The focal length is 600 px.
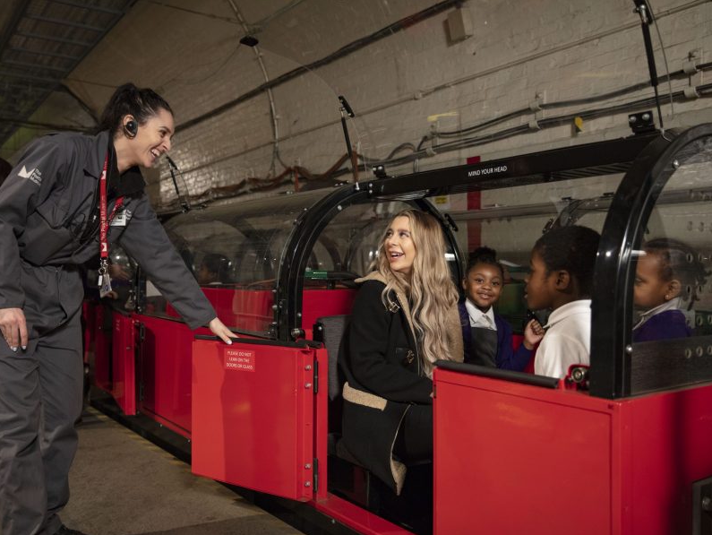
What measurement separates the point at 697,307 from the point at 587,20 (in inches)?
99.4

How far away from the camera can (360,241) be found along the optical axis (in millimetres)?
4379

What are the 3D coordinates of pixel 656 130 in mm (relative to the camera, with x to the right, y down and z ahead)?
(897, -410, 1810)

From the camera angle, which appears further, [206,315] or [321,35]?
[321,35]

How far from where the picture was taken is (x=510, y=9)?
4.19m

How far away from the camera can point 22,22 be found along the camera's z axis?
615cm

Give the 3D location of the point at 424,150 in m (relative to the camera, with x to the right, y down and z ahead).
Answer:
(0.55, -0.94, 4.87)

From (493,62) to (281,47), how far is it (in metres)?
2.22

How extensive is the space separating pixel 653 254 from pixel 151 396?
3.44 m

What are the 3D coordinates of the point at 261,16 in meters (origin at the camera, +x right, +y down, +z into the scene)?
(-0.84, -2.25, 5.43)

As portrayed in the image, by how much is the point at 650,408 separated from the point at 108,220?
190cm

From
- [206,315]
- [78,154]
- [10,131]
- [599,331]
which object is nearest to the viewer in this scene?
[599,331]

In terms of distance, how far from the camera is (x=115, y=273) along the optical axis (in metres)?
4.85

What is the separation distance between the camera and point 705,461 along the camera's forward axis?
1.61 metres

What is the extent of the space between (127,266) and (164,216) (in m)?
0.52

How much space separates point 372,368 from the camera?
2361 millimetres

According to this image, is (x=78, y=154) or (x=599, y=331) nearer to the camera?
(x=599, y=331)

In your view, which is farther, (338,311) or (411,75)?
(411,75)

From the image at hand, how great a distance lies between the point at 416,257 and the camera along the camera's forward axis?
8.47 feet

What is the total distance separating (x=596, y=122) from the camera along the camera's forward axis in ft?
12.6

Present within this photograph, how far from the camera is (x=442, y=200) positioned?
3501 mm

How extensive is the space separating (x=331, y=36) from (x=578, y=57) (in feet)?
6.92

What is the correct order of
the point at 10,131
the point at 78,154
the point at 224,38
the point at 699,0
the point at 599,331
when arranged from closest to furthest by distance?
the point at 599,331 < the point at 78,154 < the point at 699,0 < the point at 224,38 < the point at 10,131
